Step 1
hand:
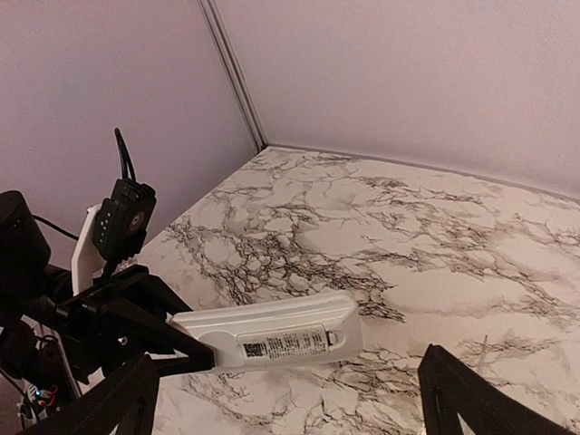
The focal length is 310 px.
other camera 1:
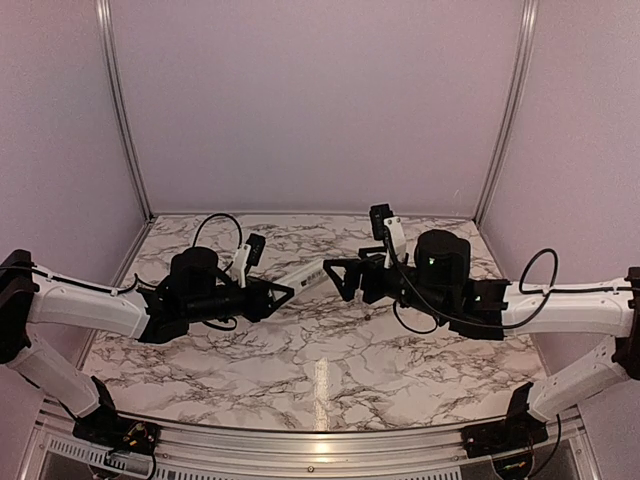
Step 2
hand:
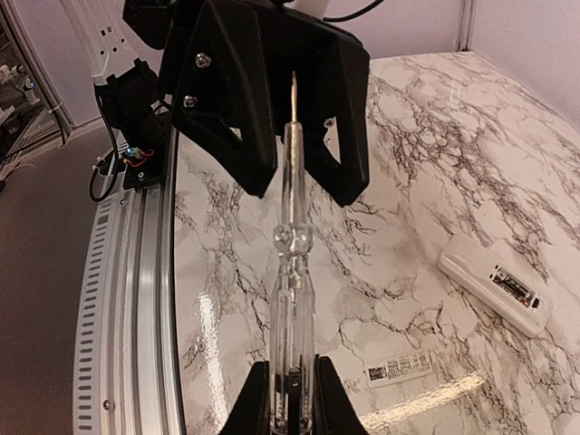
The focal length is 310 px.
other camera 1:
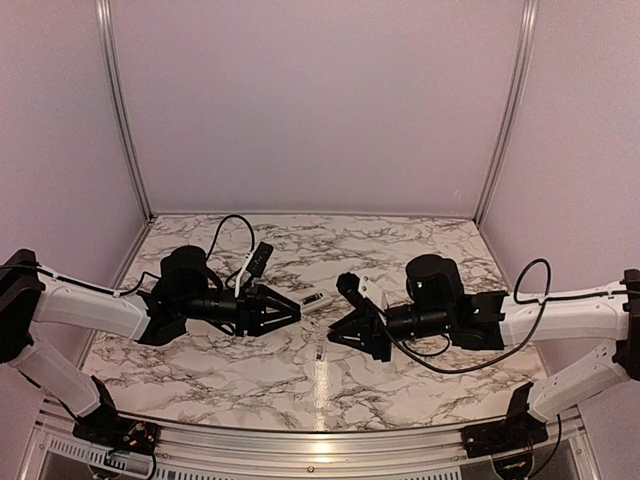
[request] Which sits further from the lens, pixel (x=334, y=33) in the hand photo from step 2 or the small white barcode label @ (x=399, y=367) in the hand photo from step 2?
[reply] the small white barcode label @ (x=399, y=367) in the hand photo from step 2
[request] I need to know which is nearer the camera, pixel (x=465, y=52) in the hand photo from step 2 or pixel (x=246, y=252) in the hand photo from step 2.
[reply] pixel (x=246, y=252) in the hand photo from step 2
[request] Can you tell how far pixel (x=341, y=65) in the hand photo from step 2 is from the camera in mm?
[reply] 124 millimeters
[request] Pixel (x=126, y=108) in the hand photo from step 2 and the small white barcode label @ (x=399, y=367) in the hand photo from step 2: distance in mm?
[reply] 443 millimeters
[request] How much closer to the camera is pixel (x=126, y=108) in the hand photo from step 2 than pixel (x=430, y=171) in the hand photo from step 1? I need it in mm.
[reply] 171 millimeters
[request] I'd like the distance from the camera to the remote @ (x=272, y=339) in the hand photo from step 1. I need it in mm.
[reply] 183 millimeters
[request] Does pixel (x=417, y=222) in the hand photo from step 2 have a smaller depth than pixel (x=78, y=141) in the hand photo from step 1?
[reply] yes
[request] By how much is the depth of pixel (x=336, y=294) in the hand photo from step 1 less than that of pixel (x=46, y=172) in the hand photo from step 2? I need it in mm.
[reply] 329 millimeters
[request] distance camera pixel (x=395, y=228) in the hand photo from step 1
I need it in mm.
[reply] 468 millimeters
